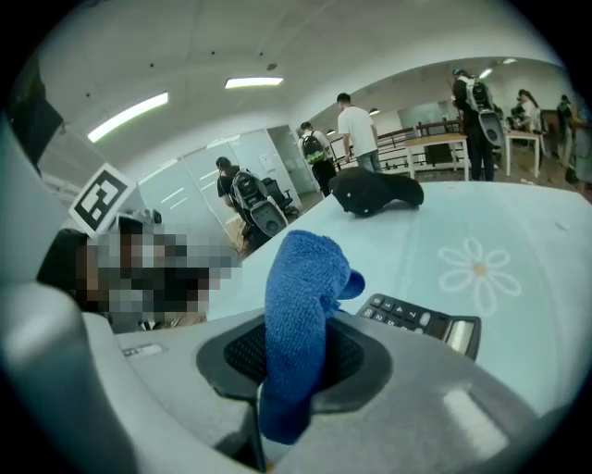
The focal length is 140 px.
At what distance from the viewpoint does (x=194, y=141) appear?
2112 mm

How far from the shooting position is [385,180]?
0.275 m

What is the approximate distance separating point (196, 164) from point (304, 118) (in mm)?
2964

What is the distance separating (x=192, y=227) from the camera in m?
2.385

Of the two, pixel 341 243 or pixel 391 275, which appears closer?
pixel 391 275

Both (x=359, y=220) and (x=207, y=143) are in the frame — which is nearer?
(x=359, y=220)

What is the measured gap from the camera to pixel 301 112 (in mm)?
3027

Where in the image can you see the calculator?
(421, 325)

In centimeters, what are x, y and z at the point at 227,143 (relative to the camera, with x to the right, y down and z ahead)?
(-154.1, -207.6, 251.5)

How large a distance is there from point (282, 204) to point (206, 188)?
1.605m

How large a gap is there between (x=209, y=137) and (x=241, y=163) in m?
0.913

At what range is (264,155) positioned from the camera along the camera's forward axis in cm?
305.5

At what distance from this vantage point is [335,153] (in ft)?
9.188

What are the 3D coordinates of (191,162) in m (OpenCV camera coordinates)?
(-2.097, -1.484, 2.151)

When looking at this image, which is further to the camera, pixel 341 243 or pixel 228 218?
pixel 228 218

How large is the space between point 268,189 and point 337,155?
173.2 centimetres

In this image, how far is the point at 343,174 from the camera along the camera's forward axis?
33.7 centimetres

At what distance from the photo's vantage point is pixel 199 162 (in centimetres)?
225.3
